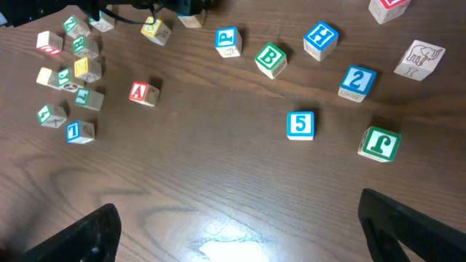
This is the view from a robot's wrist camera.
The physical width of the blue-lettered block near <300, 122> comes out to 3.0 centimeters.
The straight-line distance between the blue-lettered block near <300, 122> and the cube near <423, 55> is 14.4 centimeters.
